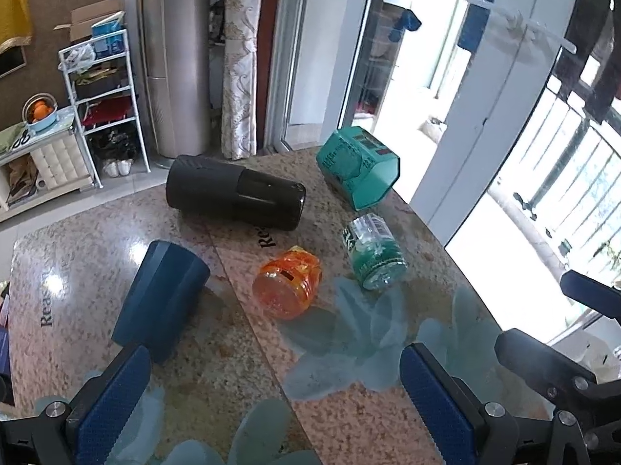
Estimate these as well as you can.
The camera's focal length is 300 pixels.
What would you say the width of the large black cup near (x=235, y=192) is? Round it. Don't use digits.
Seven centimetres.
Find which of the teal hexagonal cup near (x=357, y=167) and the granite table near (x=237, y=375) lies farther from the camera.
The teal hexagonal cup.
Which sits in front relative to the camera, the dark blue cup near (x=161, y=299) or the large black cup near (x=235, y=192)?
The dark blue cup.
